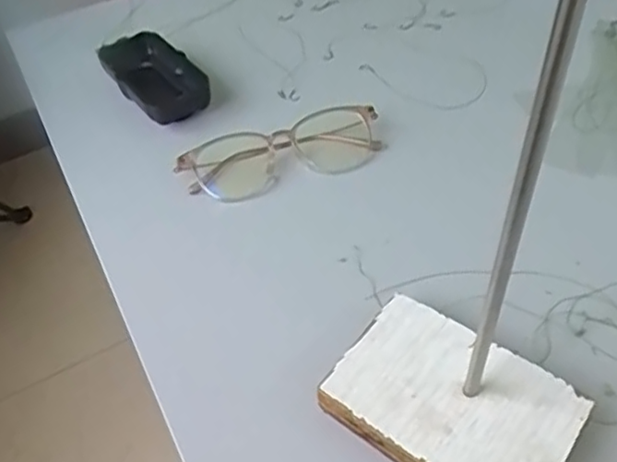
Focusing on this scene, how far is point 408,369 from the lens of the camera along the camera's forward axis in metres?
0.285

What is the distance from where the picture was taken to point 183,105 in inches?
17.37

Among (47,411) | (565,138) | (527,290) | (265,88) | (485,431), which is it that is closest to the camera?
(485,431)

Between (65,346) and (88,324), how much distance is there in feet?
0.190

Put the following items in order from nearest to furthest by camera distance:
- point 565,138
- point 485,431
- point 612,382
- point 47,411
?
point 485,431
point 612,382
point 565,138
point 47,411

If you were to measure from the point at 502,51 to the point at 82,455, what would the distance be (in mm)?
982

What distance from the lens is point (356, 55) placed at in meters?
0.503

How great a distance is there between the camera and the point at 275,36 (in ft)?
1.733

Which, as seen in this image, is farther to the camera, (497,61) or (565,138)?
(497,61)

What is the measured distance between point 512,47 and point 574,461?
0.323m

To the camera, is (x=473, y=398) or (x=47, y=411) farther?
(x=47, y=411)

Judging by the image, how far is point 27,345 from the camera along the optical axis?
117.1 centimetres

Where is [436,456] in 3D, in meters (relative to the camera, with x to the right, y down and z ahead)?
(0.052, 0.091, 0.257)

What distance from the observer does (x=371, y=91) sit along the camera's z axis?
45.9cm

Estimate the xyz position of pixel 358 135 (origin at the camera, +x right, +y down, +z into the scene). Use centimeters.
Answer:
(3.3, -6.4, 42.4)

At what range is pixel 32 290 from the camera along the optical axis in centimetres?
123.9

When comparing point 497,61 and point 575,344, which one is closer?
point 575,344

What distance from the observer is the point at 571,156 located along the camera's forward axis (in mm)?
394

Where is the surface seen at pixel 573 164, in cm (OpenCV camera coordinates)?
(16.0, -4.0, 38.9)

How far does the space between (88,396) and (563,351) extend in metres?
1.029

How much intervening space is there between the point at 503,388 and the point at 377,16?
1.213ft

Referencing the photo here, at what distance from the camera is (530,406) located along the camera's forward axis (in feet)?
0.883

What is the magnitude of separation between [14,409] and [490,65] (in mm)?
1011
